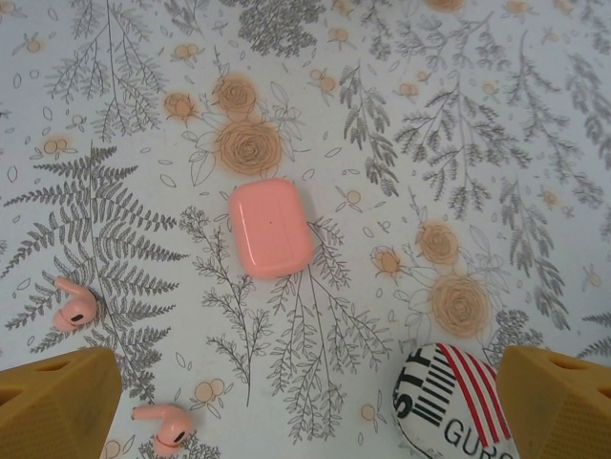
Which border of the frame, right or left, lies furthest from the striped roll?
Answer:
Left
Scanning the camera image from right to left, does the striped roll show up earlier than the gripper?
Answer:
Yes
